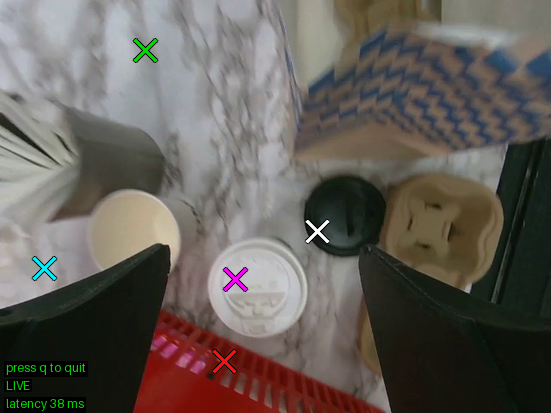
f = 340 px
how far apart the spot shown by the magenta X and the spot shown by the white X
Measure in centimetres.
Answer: Best guess: 13.3 centimeters.
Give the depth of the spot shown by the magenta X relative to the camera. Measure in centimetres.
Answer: That's 29.3 centimeters.
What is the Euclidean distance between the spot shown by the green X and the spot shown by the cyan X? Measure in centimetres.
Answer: They're about 30.8 centimeters apart.
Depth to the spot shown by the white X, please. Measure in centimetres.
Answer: The depth is 39.1 centimeters.
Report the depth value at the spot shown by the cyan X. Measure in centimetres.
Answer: Depth: 43.5 centimeters.
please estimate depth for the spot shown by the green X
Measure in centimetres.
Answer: Its depth is about 40.1 centimeters.
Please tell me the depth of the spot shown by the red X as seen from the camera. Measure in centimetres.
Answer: 35.2 centimeters from the camera.
